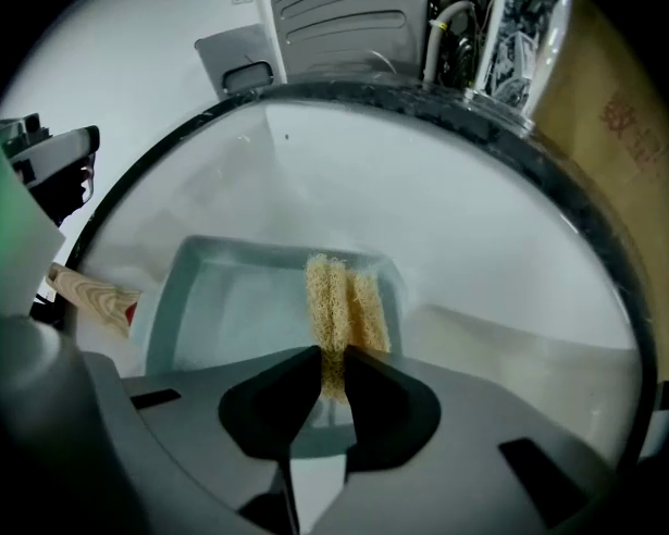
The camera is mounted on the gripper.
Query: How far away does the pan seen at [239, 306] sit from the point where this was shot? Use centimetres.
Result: Estimated at 13.7 cm.
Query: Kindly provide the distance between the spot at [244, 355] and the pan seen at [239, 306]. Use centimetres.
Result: I get 4.4 cm.
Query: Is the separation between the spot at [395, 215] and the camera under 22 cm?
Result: Yes.
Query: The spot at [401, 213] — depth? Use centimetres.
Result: 11.2 cm, roughly.
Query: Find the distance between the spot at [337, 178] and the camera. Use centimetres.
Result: 13.6 cm.
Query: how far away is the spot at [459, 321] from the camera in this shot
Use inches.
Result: The spot at [459, 321] sits about 5.0 in away.
